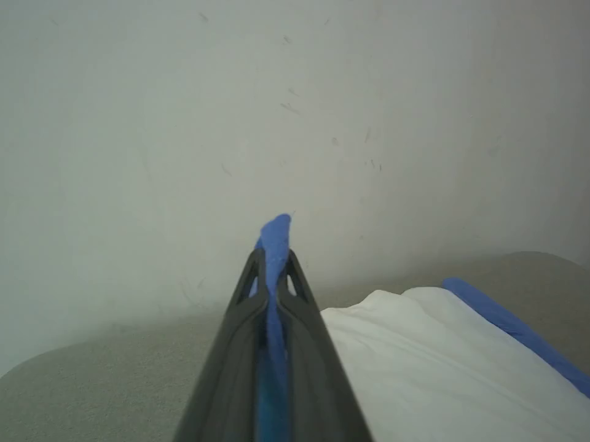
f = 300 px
Camera-wise, the spot at x=432, y=268 or the spot at x=235, y=117, which is closer? Reply in plain English.
Going with the spot at x=235, y=117.
For this image, determine the depth of the spot at x=380, y=227. Reply in plain English.
The spot at x=380, y=227 sits about 63.8 centimetres away.
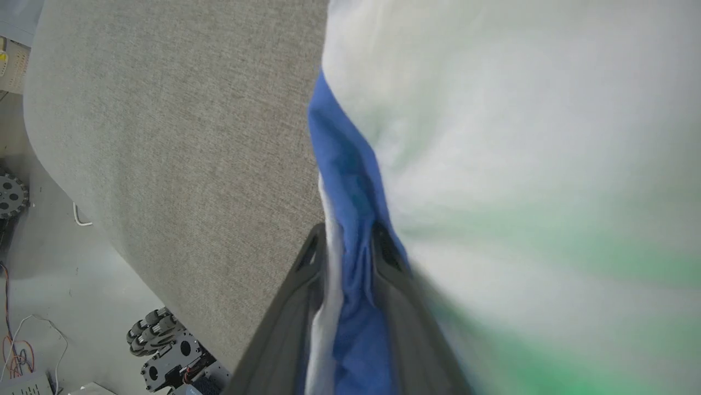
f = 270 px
Camera-wise, the spot at x=216, y=21 or the spot at x=143, y=175, which is closer? Reply in plain English.
Going with the spot at x=216, y=21.
For this image, determine the depth of the spot at x=118, y=206. Reply in plain English.
The spot at x=118, y=206 sits about 18.1 centimetres away.
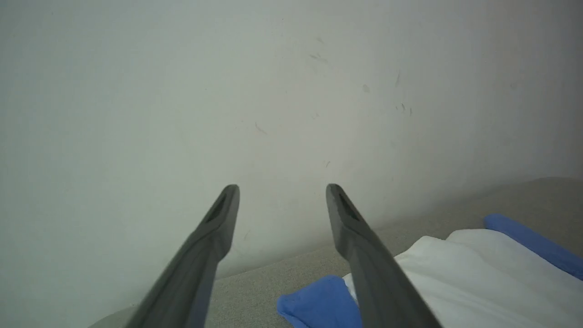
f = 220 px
Camera-wise, the spot at x=252, y=21 or the spot at x=474, y=231, which is closer? Reply in plain English.
Going with the spot at x=252, y=21.
For this image, determine the depth of the spot at x=488, y=88. Reply in plain English.
The spot at x=488, y=88 sits about 41.0 centimetres away.
